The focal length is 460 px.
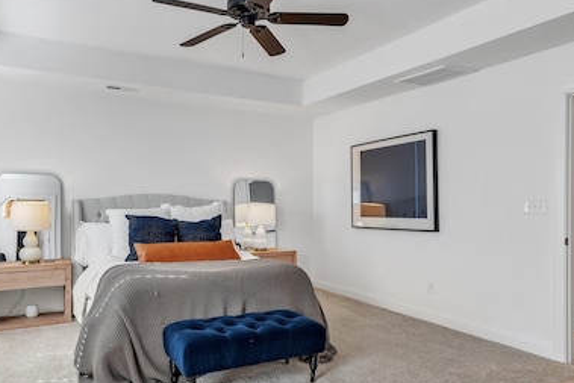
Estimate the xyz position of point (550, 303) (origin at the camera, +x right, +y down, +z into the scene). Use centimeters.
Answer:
(197, 85, 363)

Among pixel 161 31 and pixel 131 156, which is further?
pixel 131 156

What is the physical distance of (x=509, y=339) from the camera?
12.8 ft

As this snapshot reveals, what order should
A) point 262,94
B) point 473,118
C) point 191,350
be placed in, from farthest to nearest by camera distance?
point 262,94 > point 473,118 > point 191,350

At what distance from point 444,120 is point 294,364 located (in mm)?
2684

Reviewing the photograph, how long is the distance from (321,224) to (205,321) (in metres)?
3.42

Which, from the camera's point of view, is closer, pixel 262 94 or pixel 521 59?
pixel 521 59

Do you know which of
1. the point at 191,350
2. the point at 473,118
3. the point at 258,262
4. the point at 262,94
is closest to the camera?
the point at 191,350

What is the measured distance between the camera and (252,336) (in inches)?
103

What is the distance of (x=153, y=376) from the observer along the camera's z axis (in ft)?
8.89

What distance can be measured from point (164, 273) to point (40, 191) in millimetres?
2174

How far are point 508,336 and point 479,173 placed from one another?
138 cm

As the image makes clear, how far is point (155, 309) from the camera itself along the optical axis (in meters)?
2.79

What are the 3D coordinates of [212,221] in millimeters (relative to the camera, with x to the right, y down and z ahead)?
(-746, 303, 4482)

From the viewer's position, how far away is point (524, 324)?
3803 mm

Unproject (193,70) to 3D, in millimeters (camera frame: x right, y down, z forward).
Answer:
(-980, -1243, 4687)

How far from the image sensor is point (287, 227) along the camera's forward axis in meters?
5.97

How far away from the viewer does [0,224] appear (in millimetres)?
4138

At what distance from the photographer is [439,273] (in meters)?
4.53

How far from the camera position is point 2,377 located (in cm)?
282

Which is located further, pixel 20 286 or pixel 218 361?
pixel 20 286

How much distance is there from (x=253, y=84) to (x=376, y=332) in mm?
2849

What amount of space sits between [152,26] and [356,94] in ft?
7.33
